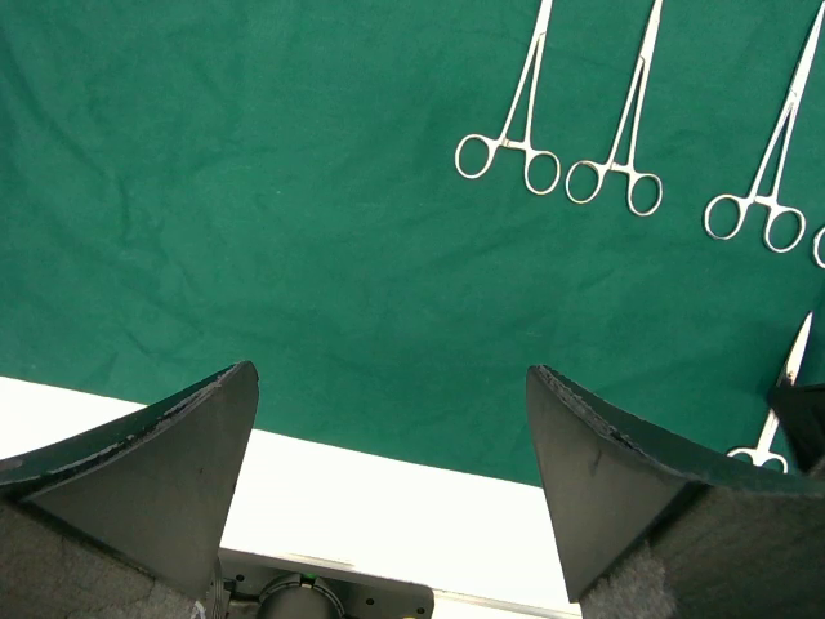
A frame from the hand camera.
Q1. Please say if the dark green cloth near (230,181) is on the left or right of the tool. Reply in plain English.
A1. Easy: left.

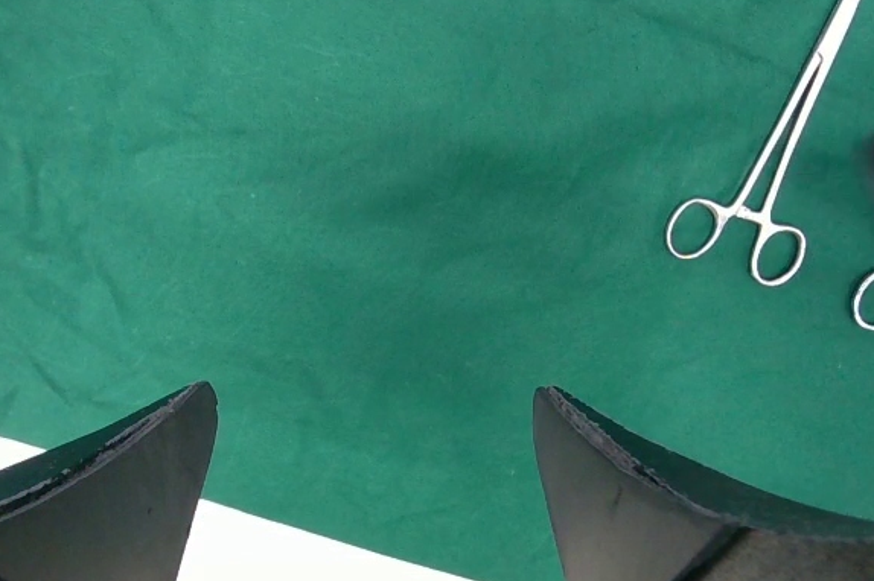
Q2. Please say if the dark green cloth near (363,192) is on the left or right of the tool. Reply in plain English.
A2. Easy: left.

